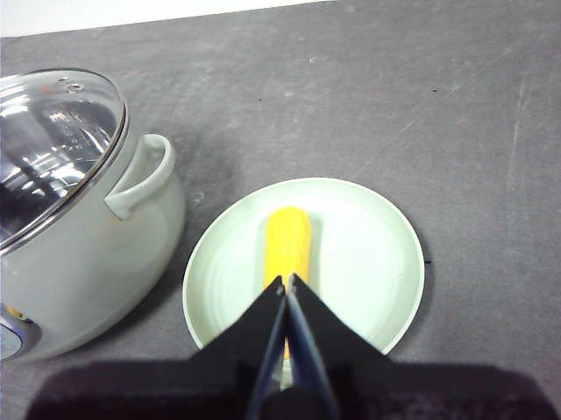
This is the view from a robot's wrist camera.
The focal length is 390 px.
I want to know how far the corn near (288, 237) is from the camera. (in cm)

Roughly 33.3 cm

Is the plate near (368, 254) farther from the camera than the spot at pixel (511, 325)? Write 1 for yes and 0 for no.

1

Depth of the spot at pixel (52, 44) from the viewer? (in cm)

Roughly 85.6 cm

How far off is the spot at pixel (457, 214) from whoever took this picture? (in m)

Roughly 0.361 m

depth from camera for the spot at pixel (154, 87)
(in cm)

Roughly 63.2 cm

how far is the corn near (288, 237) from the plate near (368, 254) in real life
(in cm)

Roughly 7.3 cm

